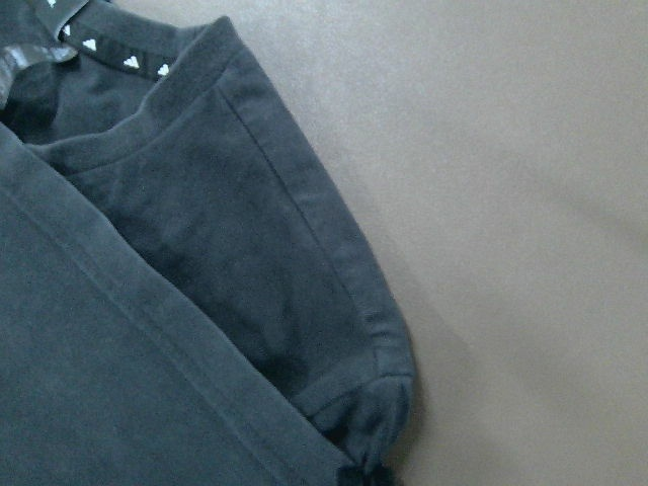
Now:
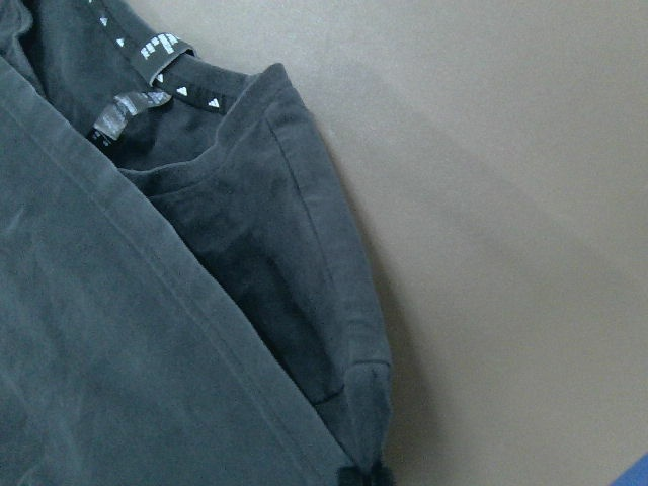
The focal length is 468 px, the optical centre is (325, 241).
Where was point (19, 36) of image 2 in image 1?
out of view
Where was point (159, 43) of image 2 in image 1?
out of view
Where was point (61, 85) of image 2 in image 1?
out of view
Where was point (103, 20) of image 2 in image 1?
out of view
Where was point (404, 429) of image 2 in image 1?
out of view
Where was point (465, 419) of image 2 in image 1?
out of view
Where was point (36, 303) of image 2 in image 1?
out of view
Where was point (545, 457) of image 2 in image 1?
out of view
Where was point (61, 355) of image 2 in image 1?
out of view
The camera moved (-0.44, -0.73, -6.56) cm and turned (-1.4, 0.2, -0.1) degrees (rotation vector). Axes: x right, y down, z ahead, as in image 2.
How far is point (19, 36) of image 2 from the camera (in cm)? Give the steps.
Match in image 1: out of view, so can't triangulate
Estimated depth: about 28.5 cm
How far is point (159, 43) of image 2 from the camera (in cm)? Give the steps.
Match in image 1: out of view, so can't triangulate
Estimated depth: about 26.1 cm
